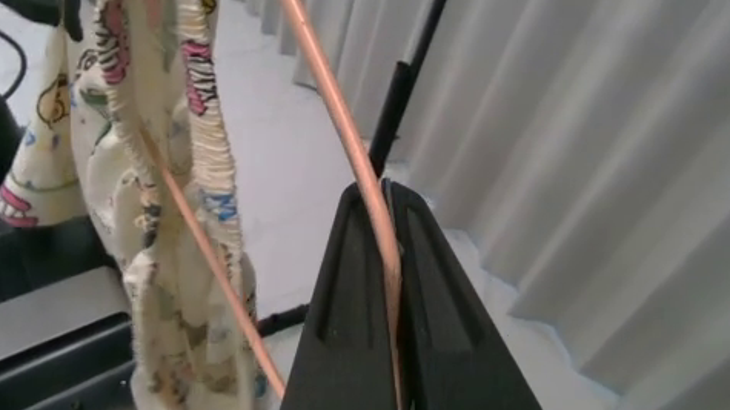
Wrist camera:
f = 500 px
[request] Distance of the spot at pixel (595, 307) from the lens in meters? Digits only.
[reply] 1.4
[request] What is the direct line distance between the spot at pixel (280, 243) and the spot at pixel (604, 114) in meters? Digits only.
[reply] 1.0
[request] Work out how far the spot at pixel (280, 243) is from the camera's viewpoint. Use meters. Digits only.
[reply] 1.5
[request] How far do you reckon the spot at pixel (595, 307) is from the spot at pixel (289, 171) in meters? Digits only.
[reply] 1.1
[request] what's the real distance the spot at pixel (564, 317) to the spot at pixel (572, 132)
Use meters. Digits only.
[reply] 0.5
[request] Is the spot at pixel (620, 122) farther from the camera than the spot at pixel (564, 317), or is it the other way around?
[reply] spot at pixel (564, 317)
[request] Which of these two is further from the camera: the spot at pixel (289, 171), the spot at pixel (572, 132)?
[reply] spot at pixel (289, 171)
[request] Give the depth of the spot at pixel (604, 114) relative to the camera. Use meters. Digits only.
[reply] 1.2
